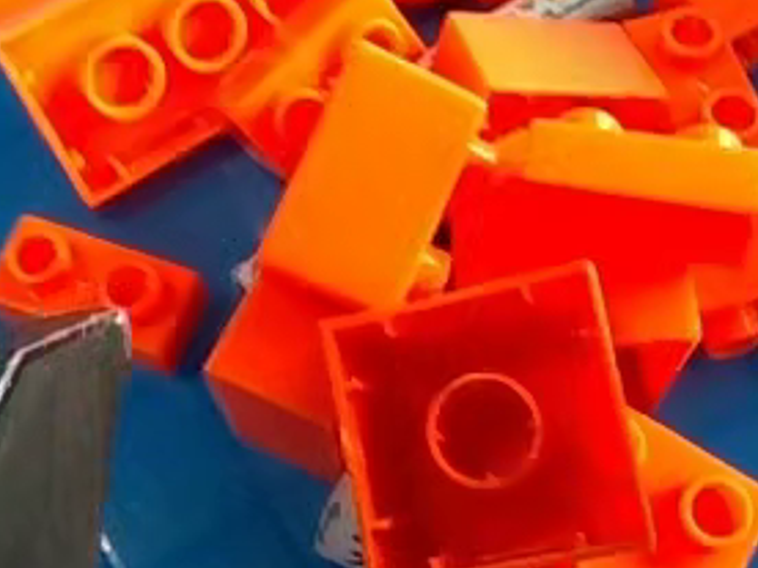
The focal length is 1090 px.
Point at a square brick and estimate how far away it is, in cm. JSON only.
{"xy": [479, 423], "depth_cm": 12.7}
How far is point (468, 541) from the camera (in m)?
0.13
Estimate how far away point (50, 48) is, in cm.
16.6
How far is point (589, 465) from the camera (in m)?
0.12
